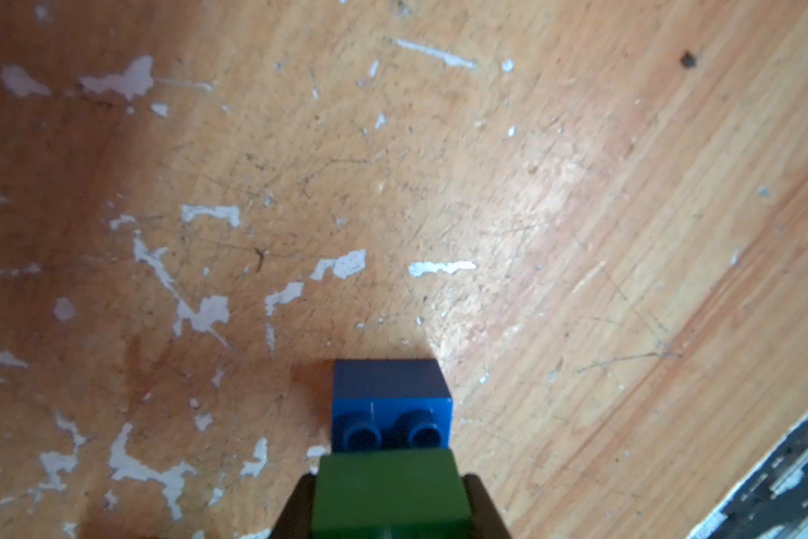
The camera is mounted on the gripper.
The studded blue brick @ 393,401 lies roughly 2 centimetres from the fingertips.
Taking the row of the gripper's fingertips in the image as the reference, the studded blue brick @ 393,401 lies above it.
